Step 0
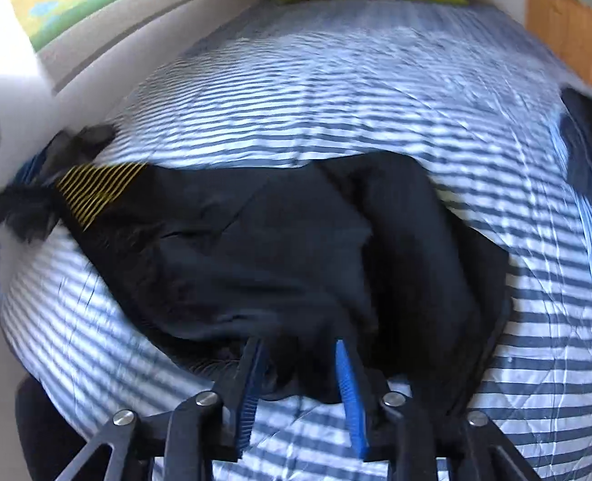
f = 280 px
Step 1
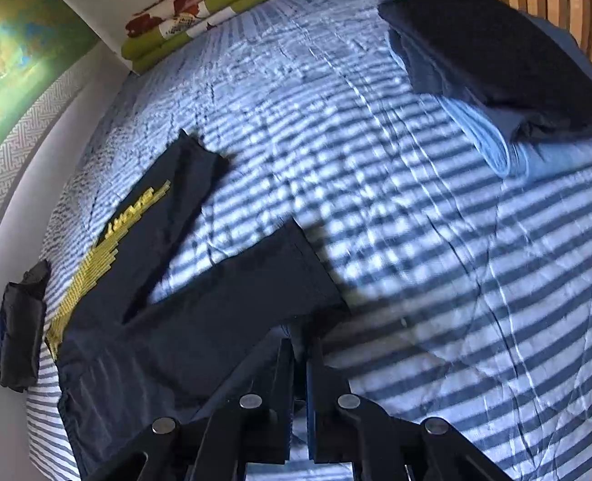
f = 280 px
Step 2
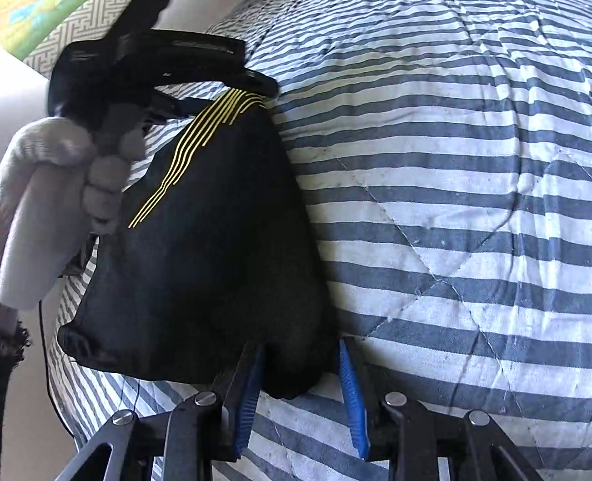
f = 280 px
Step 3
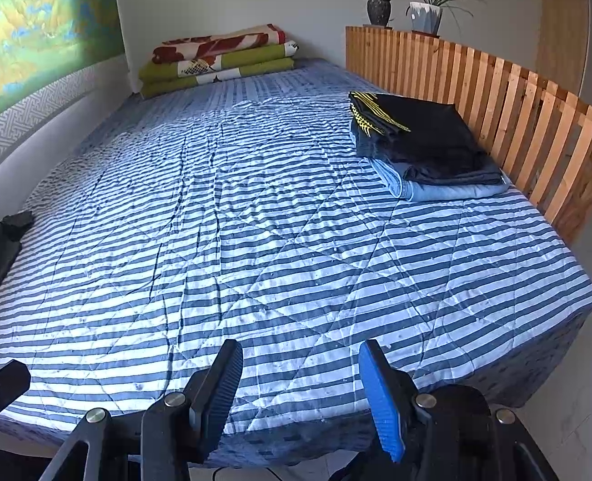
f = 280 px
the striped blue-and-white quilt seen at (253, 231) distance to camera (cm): 41
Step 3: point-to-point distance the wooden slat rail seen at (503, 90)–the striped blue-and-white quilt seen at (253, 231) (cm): 66
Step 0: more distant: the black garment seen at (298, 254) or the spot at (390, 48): spot at (390, 48)
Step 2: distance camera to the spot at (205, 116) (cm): 23
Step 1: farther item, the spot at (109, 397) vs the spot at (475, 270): spot at (109, 397)
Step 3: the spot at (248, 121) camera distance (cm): 74
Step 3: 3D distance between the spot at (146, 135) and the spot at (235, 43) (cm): 82
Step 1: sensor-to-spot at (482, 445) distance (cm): 12
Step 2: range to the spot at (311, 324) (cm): 12
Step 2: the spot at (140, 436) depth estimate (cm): 6
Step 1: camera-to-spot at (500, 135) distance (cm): 18
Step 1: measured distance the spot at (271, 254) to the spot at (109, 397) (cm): 28
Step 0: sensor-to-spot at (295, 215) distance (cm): 26
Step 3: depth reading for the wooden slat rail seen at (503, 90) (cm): 46
